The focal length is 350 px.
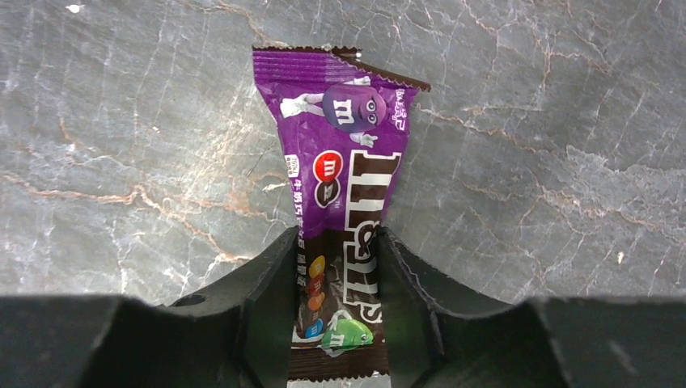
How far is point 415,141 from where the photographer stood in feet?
0.511

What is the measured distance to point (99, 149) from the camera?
0.154m

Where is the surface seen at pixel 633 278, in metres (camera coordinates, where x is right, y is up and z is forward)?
(0.141, -0.040, 0.167)

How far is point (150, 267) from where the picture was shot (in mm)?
163

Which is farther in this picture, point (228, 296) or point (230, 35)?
point (230, 35)

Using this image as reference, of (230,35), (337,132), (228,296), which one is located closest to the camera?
(228,296)

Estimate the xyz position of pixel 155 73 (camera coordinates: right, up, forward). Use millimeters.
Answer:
(-80, 52, 150)

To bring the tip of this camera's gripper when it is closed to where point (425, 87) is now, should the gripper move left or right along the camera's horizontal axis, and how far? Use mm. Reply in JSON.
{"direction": "right", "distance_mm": 37}

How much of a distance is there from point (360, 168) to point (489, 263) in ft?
0.272

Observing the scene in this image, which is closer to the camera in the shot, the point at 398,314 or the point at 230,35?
the point at 398,314

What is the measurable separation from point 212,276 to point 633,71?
0.211 m

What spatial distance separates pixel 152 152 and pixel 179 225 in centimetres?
3.5

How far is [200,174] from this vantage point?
15.7 cm

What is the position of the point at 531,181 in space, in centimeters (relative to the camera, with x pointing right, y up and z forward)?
(8.7, 0.6, 15.9)

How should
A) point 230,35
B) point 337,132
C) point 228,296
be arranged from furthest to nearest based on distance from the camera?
point 230,35
point 337,132
point 228,296

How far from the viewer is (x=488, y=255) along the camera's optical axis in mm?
164

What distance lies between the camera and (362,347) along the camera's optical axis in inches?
5.74

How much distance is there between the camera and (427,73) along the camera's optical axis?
0.497ft

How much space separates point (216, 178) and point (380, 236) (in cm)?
7.9

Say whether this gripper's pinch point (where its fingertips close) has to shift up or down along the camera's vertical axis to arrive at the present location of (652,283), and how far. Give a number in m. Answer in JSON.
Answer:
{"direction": "down", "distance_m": 0.026}

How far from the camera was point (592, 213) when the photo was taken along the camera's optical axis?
16.2cm

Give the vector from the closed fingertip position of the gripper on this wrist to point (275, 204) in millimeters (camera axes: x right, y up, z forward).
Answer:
(-28, 12, 9)

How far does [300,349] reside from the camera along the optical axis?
141 millimetres

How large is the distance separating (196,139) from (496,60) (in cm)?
13.6

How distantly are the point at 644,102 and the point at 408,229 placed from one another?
0.119m

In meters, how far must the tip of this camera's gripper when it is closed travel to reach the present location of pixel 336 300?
0.027
